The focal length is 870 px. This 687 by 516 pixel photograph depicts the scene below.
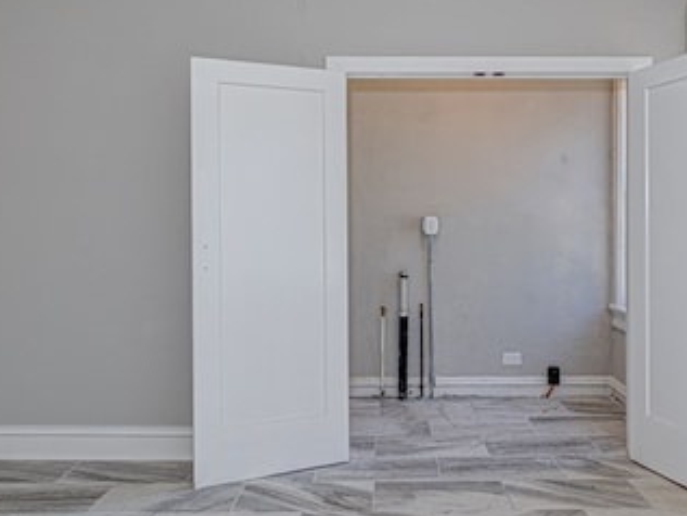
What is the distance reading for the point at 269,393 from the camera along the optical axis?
4.02 m

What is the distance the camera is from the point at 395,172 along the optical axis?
592 centimetres

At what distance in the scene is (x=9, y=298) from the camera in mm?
4293

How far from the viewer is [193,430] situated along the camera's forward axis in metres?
3.93

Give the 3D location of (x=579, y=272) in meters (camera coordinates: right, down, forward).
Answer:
(1.61, 0.10, 5.82)

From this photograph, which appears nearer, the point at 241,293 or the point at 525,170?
the point at 241,293

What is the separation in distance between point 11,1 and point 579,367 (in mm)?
4060

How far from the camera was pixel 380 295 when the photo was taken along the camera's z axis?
593 cm

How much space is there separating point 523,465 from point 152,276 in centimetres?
198

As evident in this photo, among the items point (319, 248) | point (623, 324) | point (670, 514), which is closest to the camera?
point (670, 514)

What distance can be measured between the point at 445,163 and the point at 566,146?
2.74 feet

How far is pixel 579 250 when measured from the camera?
583 centimetres

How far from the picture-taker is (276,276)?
3999 mm

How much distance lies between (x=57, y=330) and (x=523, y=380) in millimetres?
3038

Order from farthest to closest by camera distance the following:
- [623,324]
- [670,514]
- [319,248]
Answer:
1. [623,324]
2. [319,248]
3. [670,514]

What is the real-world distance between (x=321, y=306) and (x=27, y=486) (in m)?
1.48

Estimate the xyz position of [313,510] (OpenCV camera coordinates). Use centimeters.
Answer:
(-12, 100, 352)

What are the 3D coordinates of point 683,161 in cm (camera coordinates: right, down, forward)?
(145, -41, 361)

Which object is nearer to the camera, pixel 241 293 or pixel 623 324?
pixel 241 293

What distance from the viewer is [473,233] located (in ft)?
19.3

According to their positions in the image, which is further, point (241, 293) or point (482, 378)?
point (482, 378)

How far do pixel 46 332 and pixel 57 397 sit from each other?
1.04 feet

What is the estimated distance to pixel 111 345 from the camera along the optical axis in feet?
14.1
